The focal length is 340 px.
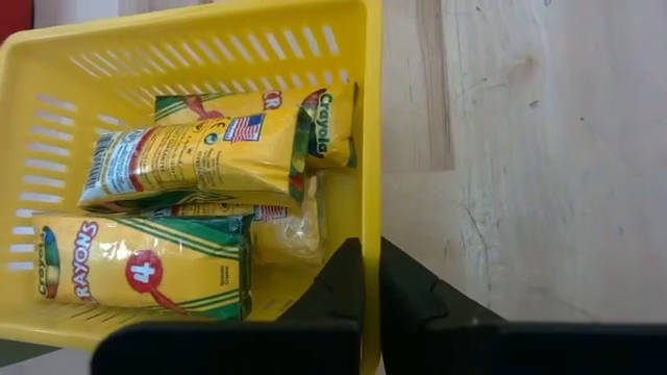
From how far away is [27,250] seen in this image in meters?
0.134

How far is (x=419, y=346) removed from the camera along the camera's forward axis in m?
0.061

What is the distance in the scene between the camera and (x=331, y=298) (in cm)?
6.6

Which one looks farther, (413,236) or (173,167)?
(413,236)

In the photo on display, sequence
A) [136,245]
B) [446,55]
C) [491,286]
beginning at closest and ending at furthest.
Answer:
1. [136,245]
2. [491,286]
3. [446,55]

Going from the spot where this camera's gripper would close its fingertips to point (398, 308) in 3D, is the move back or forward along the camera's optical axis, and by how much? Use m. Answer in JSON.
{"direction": "back", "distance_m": 0.038}

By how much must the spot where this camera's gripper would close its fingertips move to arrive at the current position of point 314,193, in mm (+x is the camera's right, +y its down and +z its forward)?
(-19, -18, 26)

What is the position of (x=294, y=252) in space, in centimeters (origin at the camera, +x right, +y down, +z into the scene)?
(-1.6, 2.4, 13.1)

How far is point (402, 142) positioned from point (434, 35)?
54 millimetres

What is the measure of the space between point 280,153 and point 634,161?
0.138 m

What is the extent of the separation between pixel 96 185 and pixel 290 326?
0.135 meters

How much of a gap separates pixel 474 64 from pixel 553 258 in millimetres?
90

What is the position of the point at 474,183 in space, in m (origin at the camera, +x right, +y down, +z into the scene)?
(0.059, -0.003, 0.143)

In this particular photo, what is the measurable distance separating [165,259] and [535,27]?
17.8 cm

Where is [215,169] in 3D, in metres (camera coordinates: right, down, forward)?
(-0.043, -0.008, 0.119)

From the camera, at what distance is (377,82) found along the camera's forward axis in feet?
0.321

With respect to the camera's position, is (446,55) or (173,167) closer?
(173,167)

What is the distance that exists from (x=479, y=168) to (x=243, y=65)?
0.360 ft

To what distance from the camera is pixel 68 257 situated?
121 mm

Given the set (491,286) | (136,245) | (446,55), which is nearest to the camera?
(136,245)

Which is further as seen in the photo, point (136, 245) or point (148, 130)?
point (148, 130)

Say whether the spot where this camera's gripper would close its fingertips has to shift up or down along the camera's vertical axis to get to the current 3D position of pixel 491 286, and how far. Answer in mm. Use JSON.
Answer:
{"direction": "down", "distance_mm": 20}

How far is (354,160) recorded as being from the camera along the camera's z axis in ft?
0.464

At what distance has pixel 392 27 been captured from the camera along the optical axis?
0.164 m

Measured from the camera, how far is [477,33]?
15.5 cm

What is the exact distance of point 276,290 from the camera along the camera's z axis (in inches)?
5.55

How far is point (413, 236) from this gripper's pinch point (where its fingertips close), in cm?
4.2
